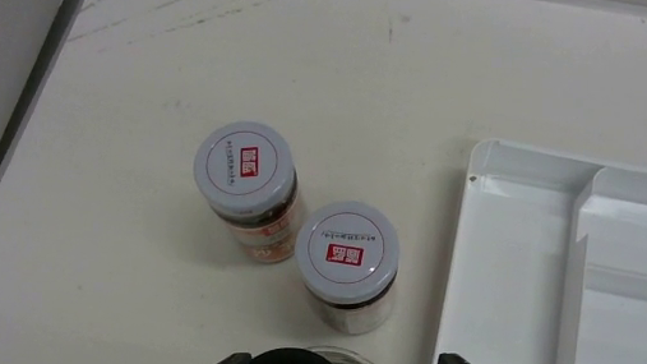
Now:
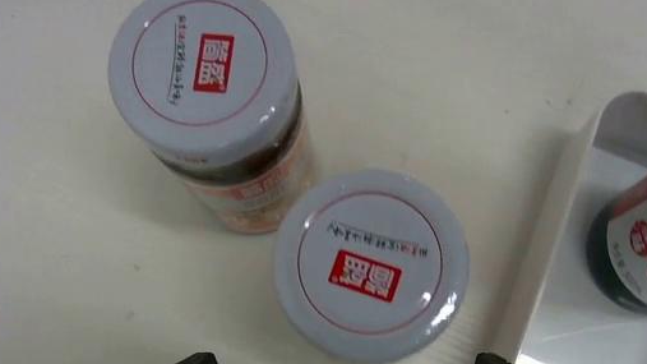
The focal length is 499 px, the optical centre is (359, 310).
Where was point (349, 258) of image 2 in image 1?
[335, 247]
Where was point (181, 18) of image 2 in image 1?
[229, 142]
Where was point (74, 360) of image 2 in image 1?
[169, 360]
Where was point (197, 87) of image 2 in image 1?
[242, 175]
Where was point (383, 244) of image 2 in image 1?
[351, 237]
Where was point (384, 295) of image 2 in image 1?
[356, 263]
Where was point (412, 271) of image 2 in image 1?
[369, 248]
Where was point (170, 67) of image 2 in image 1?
[226, 166]
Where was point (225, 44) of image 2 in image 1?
[253, 151]
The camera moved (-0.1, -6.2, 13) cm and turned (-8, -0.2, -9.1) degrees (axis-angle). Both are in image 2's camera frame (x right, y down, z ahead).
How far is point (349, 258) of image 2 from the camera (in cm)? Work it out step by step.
Match in image 1: (335, 247)
Lens distortion: small
Without the rotation = (335, 247) rotated by (8, 0.2, 9.1) degrees = (352, 172)
Disparity in y = 172 − 258 = -86 px
Pixels from centre = 172 − 310 = -138 px
Depth = (focal length × move down − pixels from centre × move ahead) ÷ disparity = (499 × (-6.2) − (-138) × 13) ÷ (-86) = (-3093.8 − (-1794)) ÷ (-86) = -1299.8 ÷ (-86) = 15.1 cm
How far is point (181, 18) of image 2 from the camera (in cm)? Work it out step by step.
Match in image 1: (229, 142)
Lens distortion: small
Without the rotation = (229, 142) rotated by (8, 0.2, 9.1) degrees = (258, 40)
Disparity in x = 258 − 181 = 77 px
Pixels from centre = 258 − 359 = -101 px
Depth = (focal length × move right − pixels from centre × move ahead) ÷ disparity = (499 × (-0.1) − (-101) × 13) ÷ 77 = (-49.9 − (-1313)) ÷ 77 = 1263.1 ÷ 77 = 16.4 cm
